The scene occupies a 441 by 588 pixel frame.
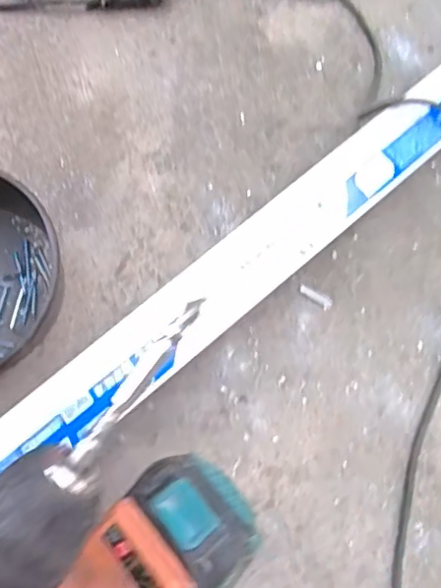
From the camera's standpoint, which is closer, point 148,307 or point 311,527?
point 148,307

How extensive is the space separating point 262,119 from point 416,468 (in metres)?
0.372

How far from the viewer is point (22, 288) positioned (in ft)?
1.836

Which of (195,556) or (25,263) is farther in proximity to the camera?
(25,263)

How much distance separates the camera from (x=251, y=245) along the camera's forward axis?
48.5cm

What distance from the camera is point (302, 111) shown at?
0.610m

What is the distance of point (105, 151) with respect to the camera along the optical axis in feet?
1.921

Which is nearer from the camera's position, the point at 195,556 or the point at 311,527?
the point at 195,556

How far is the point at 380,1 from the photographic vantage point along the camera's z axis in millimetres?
634

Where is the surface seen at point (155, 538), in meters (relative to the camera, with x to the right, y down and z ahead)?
(-0.037, 0.130, 0.341)

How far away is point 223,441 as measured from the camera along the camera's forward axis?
569 millimetres

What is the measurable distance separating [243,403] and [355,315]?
141 mm

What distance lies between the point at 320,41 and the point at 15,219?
1.263 feet

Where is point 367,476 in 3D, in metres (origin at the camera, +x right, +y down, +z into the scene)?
(0.134, 0.162, 0.574)

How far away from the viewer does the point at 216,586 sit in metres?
0.350

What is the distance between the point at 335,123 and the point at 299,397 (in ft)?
0.949

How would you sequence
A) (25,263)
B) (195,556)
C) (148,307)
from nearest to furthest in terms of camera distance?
(195,556) < (148,307) < (25,263)

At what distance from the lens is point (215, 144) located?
600 millimetres

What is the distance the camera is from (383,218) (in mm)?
605

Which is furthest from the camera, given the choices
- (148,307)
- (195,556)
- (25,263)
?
(25,263)

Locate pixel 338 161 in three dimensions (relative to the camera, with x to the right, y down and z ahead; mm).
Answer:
(103, -118, 498)

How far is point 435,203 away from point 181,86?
298mm

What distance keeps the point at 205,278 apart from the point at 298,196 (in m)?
0.108
